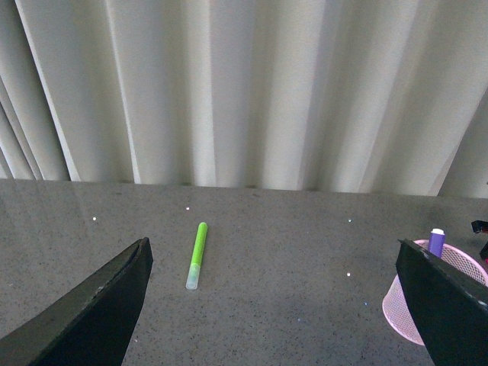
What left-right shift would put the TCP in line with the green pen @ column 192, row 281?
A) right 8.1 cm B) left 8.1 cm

B)

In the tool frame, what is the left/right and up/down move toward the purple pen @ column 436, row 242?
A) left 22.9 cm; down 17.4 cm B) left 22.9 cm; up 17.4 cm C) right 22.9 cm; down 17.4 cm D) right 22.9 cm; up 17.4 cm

C)

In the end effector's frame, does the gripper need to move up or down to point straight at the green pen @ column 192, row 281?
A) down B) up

A)

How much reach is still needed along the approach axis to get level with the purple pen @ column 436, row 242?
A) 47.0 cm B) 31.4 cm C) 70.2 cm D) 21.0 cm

D)

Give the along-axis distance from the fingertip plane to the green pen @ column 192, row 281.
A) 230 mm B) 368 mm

A)

